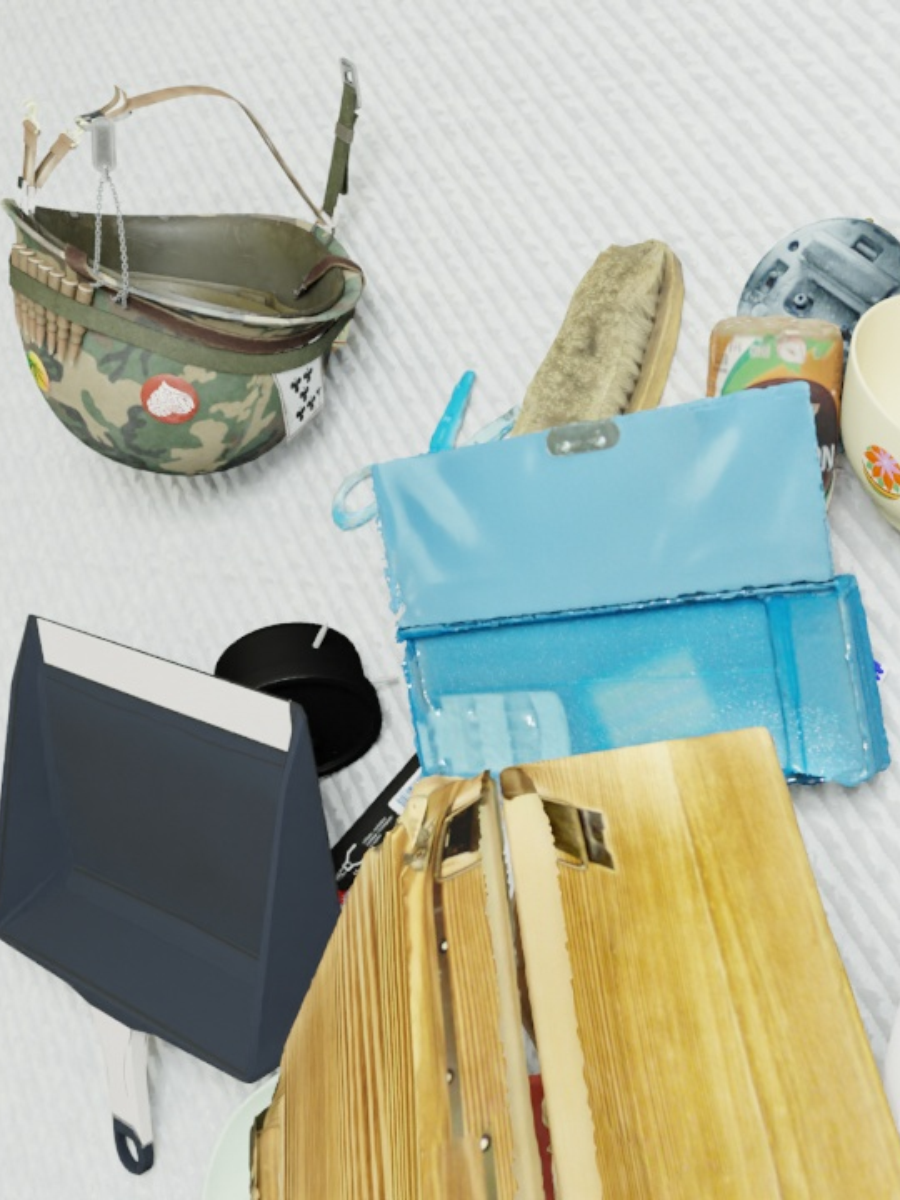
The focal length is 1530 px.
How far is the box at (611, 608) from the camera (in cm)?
68.8
